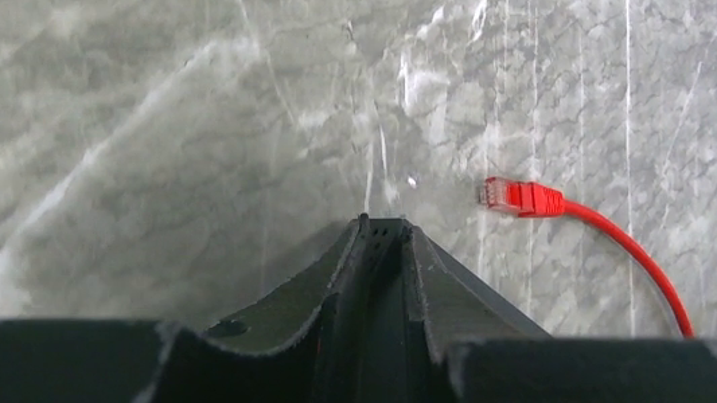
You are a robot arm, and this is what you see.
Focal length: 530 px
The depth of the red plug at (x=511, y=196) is 20.9 cm.
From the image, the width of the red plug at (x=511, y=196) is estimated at 1.4 cm.
